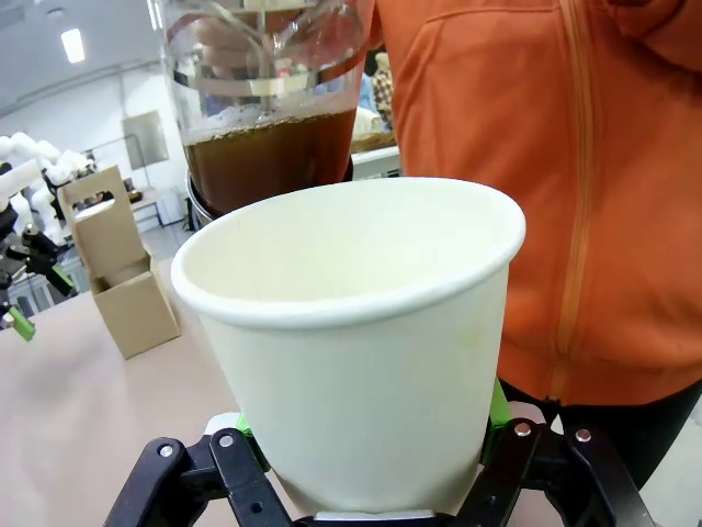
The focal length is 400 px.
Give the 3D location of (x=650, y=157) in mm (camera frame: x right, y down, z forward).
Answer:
(170, -65, 174)

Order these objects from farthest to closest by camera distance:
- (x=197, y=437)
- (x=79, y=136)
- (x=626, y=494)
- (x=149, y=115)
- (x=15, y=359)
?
1. (x=149, y=115)
2. (x=79, y=136)
3. (x=15, y=359)
4. (x=197, y=437)
5. (x=626, y=494)

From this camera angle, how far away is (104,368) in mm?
423

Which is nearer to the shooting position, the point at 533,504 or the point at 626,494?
the point at 626,494

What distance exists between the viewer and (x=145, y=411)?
1.106ft

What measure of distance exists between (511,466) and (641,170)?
191 mm

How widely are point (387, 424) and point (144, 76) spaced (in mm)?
6767

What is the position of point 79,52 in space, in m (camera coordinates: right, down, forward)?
(-3.128, -2.543, 3.319)

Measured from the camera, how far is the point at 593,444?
0.08m

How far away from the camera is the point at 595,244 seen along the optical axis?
212 millimetres

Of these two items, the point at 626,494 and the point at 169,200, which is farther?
the point at 169,200

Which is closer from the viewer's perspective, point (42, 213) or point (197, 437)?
point (197, 437)

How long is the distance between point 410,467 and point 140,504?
0.206 feet

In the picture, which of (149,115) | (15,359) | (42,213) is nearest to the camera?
(15,359)

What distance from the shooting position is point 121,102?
16.563ft

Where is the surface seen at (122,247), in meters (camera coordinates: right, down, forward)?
(-0.314, -0.035, 0.487)

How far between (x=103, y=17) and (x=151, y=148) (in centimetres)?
294.0

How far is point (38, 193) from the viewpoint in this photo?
211.3 centimetres

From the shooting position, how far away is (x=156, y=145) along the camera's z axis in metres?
5.54

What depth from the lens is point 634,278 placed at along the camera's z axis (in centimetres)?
19.9

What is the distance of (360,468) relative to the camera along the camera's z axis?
80 mm

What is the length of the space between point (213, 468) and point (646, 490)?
4.435ft

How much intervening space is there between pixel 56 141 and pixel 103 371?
20.450 feet
